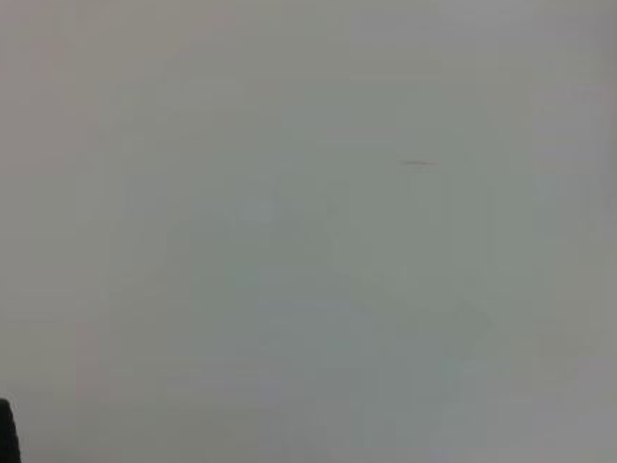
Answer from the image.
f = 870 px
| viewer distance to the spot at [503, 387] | 38 cm |
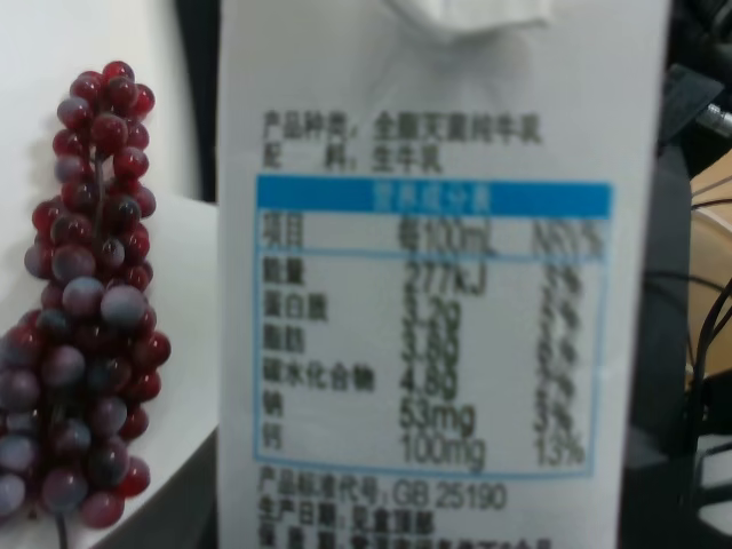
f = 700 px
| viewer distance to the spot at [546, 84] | 7 cm |
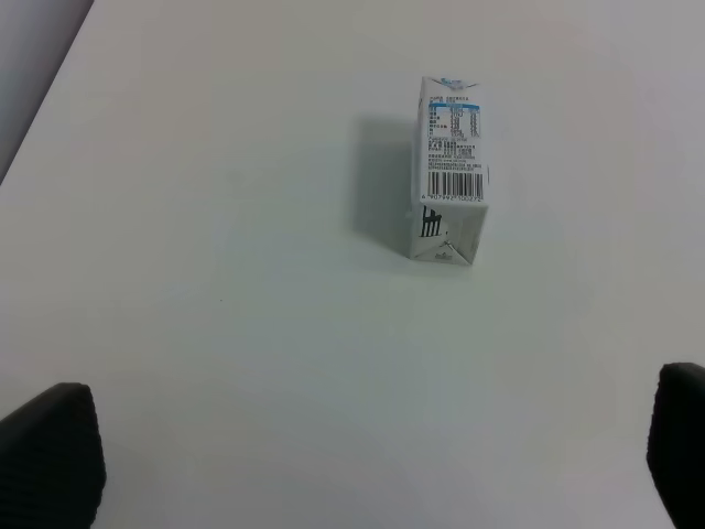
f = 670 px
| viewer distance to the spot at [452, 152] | 39 cm |
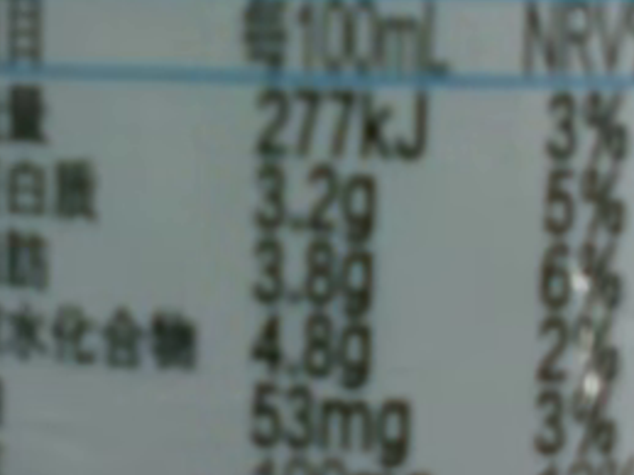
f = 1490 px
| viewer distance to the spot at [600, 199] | 7 cm |
